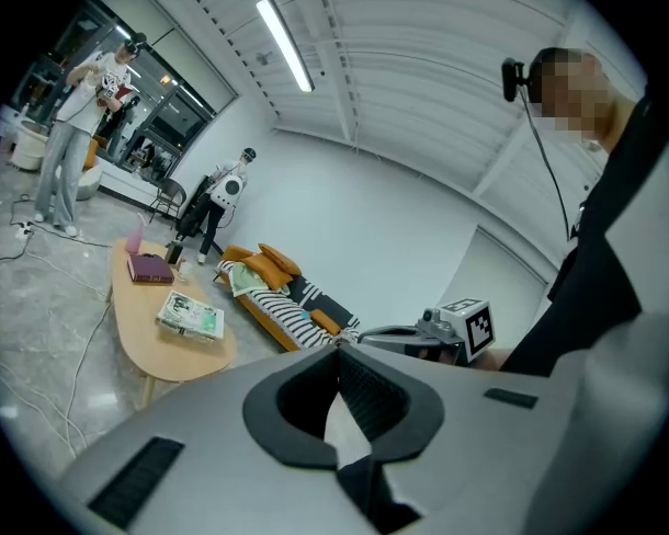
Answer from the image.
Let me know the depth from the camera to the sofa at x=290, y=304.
The depth is 176.6 centimeters.
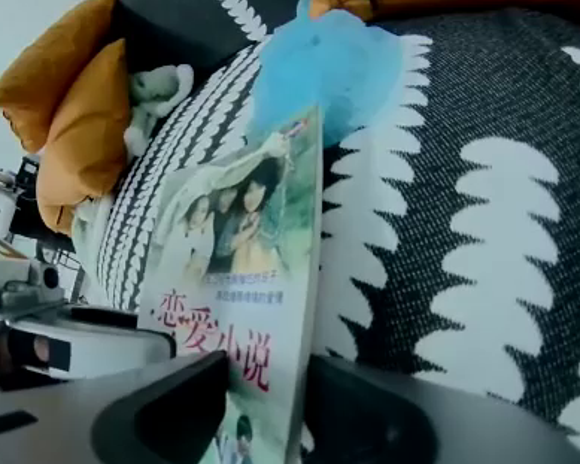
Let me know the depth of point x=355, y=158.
The depth is 12.2 centimeters.
